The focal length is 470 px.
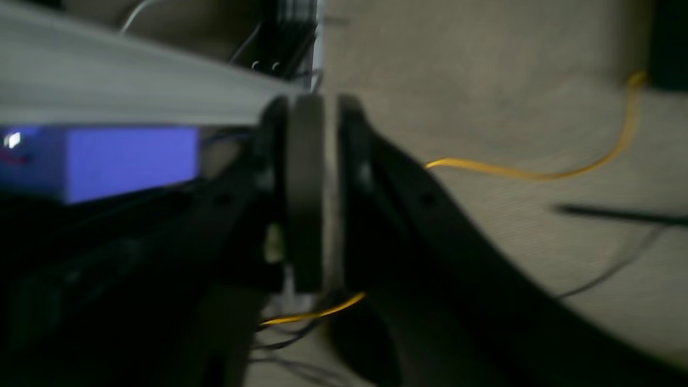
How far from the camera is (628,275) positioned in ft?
2.75

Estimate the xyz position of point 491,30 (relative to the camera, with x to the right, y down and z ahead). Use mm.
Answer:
(259, -287, 806)

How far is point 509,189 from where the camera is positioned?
84.5 cm

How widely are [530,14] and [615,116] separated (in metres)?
0.23

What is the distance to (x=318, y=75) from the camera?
2.707 ft

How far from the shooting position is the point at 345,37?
0.84 m

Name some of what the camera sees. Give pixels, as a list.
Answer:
- yellow cable (547,177)

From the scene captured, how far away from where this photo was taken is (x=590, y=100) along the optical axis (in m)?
0.80

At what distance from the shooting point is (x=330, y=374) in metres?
0.94

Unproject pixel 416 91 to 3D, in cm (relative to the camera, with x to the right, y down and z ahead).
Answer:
(13.1, -18.7, 84.2)

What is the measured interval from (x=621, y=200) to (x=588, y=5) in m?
0.34

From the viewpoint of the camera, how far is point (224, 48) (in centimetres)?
87.5

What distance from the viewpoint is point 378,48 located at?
0.84 metres

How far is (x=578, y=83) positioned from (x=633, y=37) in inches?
4.40

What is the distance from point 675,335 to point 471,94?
0.54 metres
